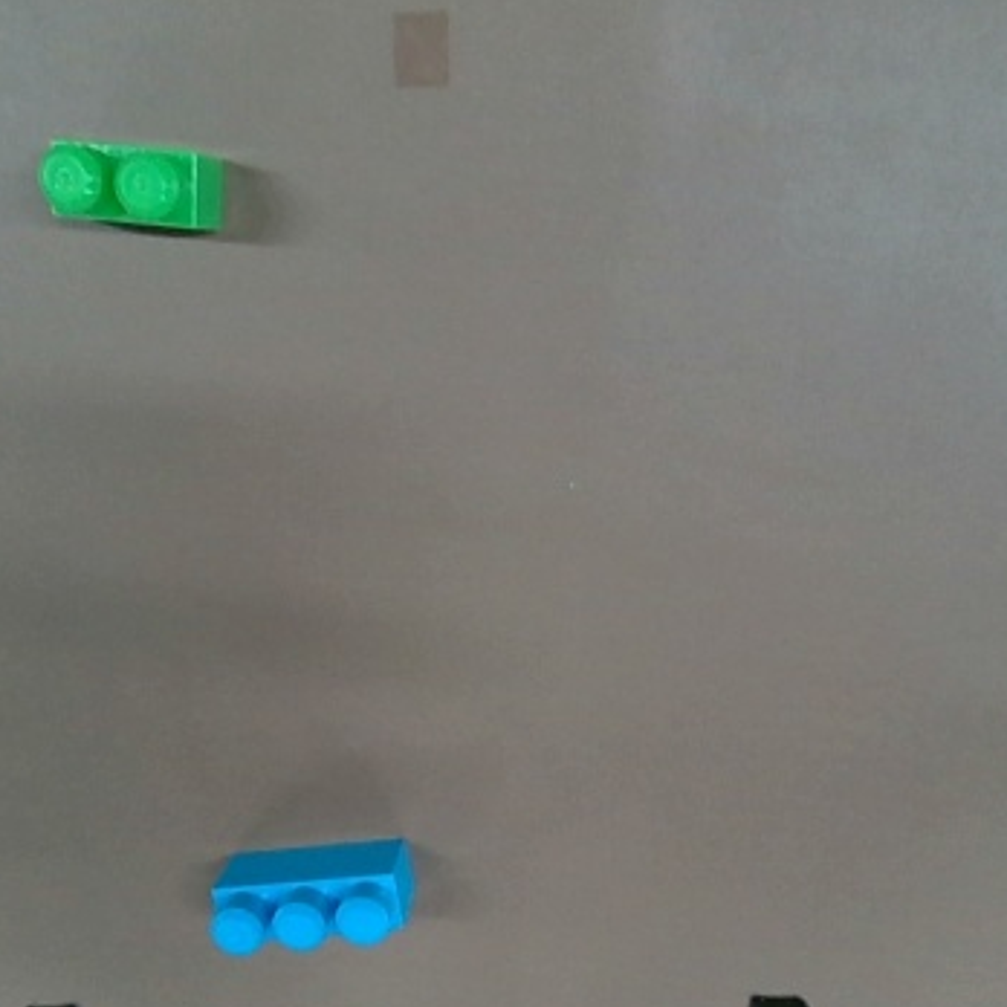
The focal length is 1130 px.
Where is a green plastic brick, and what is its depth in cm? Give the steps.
Position in the image: (99, 180)
Opposite edges: (38, 175), (223, 193)
Span in the image = sqrt((223 - 38)^2 + (193 - 175)^2) = 186 px
Actual span: about 7.6 cm
Depth = focal length * actual span / span in the image = 1130 * 7.6 / 186 = 46.2 cm
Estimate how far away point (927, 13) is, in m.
0.464
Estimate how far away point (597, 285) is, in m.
0.505
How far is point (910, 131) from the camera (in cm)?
47.8
